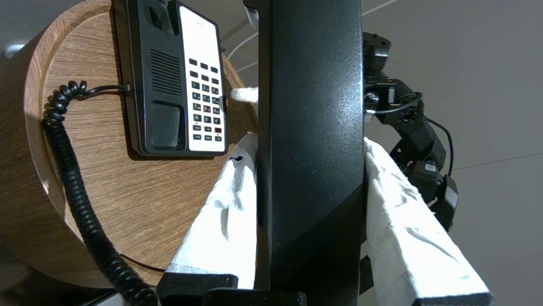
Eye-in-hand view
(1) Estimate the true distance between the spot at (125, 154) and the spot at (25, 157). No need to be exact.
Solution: 103 mm
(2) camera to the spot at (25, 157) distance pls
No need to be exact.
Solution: 280 mm
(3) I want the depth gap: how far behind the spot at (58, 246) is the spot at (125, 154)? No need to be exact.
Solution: 63 mm
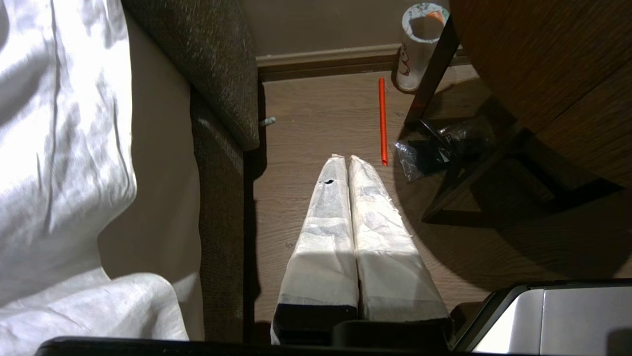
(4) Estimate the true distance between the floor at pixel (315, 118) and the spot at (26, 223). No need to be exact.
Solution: 681 mm
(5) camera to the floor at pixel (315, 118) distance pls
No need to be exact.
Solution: 796 mm
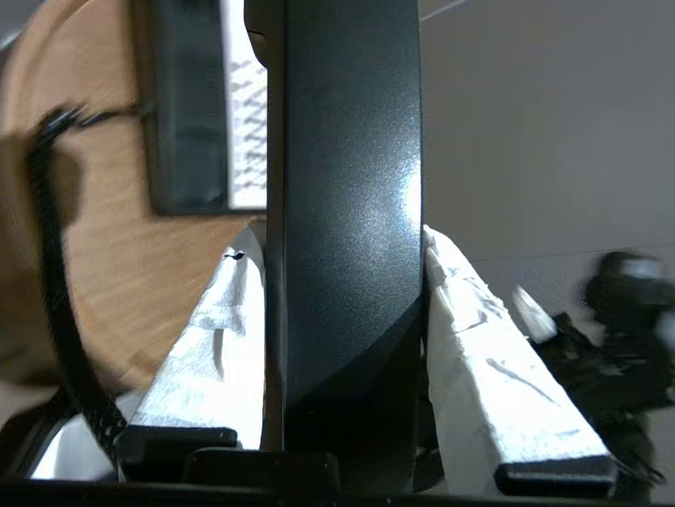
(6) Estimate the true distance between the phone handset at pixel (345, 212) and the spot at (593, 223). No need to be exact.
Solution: 883 mm
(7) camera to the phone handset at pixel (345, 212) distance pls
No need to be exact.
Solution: 94 mm
